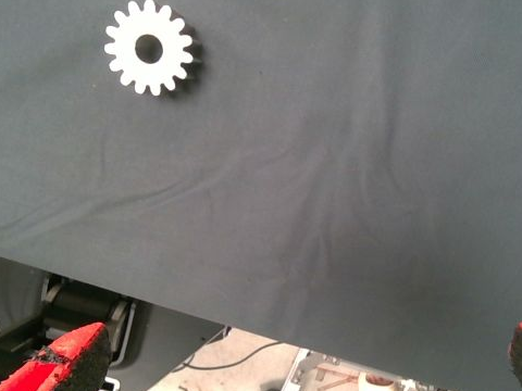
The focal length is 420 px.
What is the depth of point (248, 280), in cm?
31.3
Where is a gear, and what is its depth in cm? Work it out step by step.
Location: (149, 43)
Edges: (104, 47), (187, 47)
Size in the image = 187 - 104 = 83 px
True size ≈ 4.9 cm
Depth = focal length * true size / size in the image = 420 * 4.9 / 83 = 24.8 cm
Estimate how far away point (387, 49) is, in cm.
27.3
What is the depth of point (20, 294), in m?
0.970
